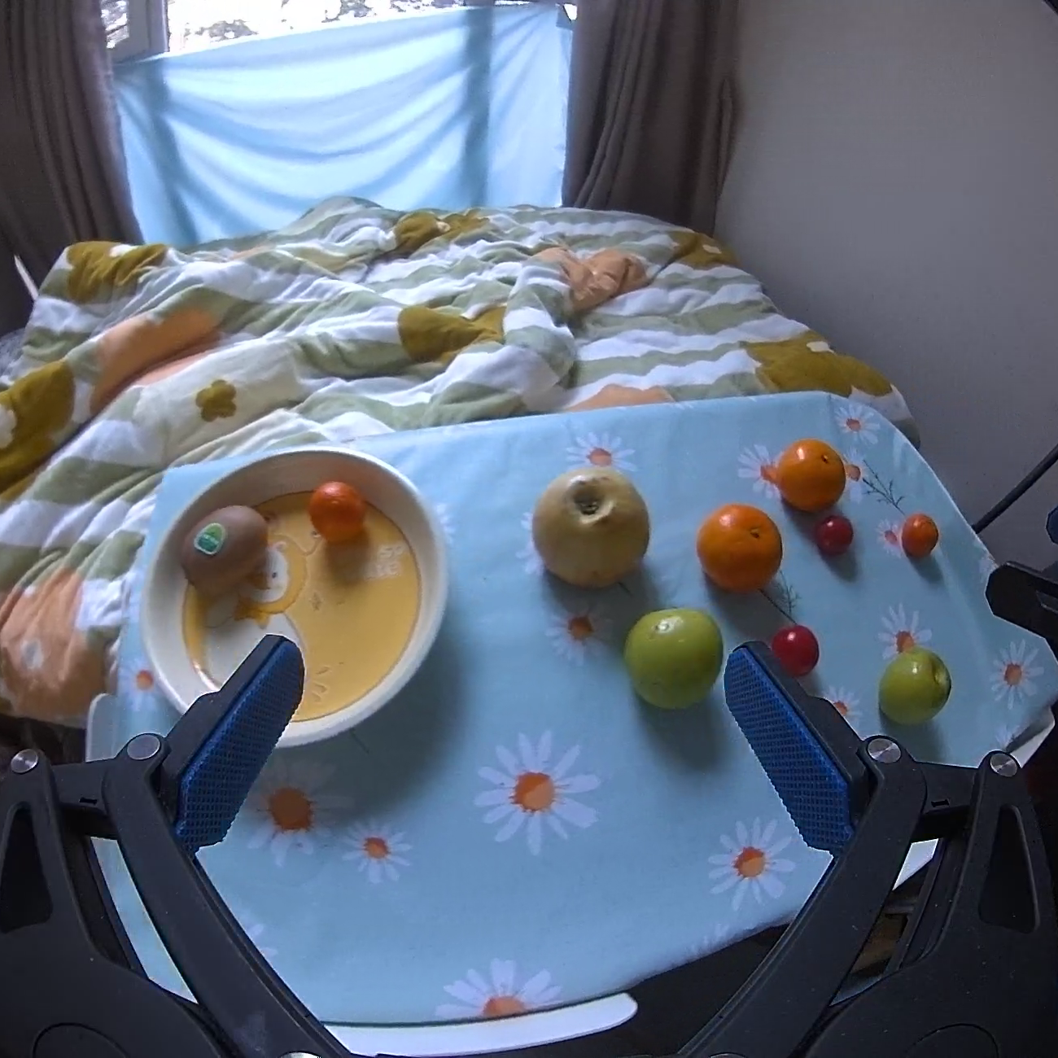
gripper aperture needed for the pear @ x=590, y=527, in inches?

2.7 in or so.

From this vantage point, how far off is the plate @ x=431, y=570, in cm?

The depth is 28.1 cm.

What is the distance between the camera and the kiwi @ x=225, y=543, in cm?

Estimated at 26.6 cm.

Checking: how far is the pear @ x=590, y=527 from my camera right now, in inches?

10.7 in, roughly.

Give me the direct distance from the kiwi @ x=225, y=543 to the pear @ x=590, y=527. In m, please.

I get 0.216 m.

